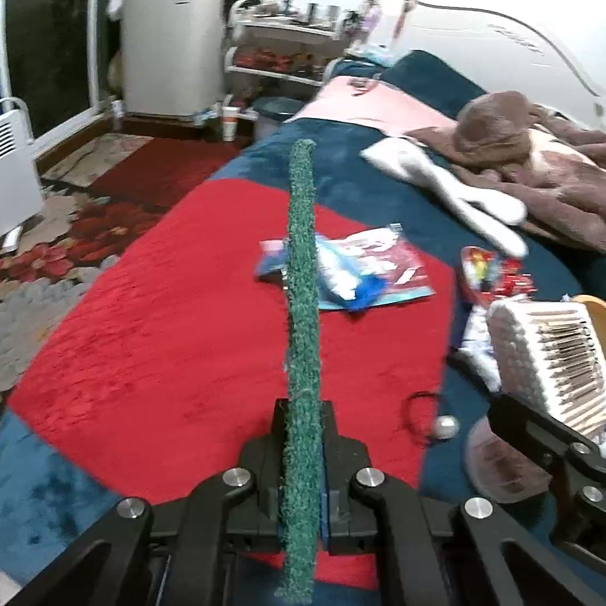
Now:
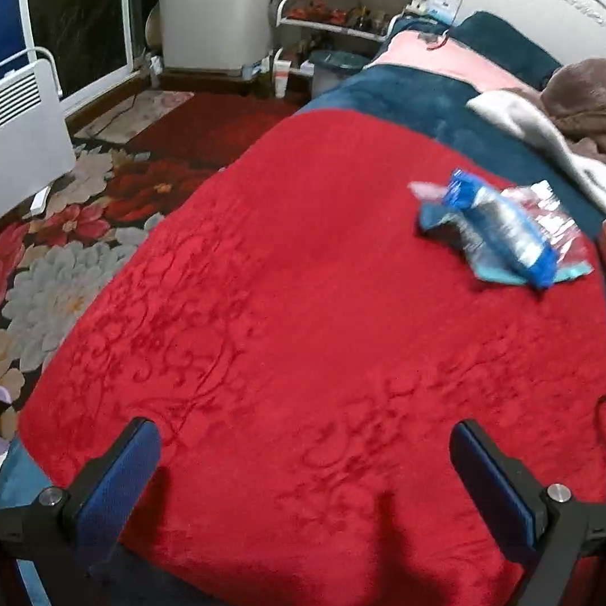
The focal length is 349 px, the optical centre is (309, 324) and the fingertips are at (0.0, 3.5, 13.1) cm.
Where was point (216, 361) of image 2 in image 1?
[122, 365]
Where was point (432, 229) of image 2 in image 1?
[264, 275]
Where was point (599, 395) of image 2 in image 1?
[413, 391]
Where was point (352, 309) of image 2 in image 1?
[201, 332]
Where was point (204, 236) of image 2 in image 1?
[123, 286]
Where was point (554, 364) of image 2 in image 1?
[360, 367]
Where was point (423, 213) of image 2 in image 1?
[260, 264]
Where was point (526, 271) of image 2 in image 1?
[340, 300]
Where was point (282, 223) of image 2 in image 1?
[171, 277]
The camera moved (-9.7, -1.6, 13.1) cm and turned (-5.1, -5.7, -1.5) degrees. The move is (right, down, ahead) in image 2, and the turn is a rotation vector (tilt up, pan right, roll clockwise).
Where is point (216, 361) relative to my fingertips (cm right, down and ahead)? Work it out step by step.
In image 1: (122, 365)
Lens distortion: too large to triangulate
Depth by eye: about 17.3 cm
Right of the camera = (x - centre x) * depth / focal length = (216 - 309) * 17.3 / 349 = -4.6 cm
Down from the camera = (y - centre y) * depth / focal length = (361 - 324) * 17.3 / 349 = 1.8 cm
From the fingertips = (right, down, depth) - fingertips = (-4.6, 1.8, 17.3) - (0.0, 3.5, 13.1) = (-4.6, -1.7, 4.2) cm
If I closed now, would that point be between the fingertips? no
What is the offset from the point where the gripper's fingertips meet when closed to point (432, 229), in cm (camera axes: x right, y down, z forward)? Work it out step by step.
In image 1: (264, 275)
Lens distortion: small
With the camera's turn undone = (264, 275) rotated by (5.1, 5.7, 1.5) degrees = (300, 243)
Shift in x = 300 - 432 = -132 px
Pixels from centre = 300 - 309 = -9 px
Depth = (focal length * move right - pixels from centre * move ahead) / shift = (349 * (-9.7) - (-9) * 13.1) / (-132) = (-3385.3 - (-117.9)) / (-132) = -3267.4 / (-132) = 24.8 cm
Right of the camera: about 9.4 cm
Down from the camera: about -7.3 cm
From the fingertips = (right, down, depth) - fingertips = (9.4, -7.3, 24.8) - (0.0, 3.5, 13.1) = (9.4, -10.8, 11.7) cm
If I closed now, would that point be between the fingertips? no
